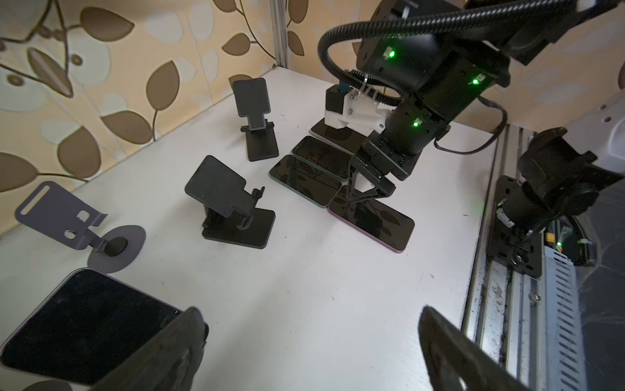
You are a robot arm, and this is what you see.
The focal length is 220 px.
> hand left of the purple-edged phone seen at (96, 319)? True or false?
False
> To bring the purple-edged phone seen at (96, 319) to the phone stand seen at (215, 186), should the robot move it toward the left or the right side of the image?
right
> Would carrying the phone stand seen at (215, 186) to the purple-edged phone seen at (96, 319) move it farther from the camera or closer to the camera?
closer
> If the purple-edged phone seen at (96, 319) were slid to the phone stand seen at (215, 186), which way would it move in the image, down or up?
up
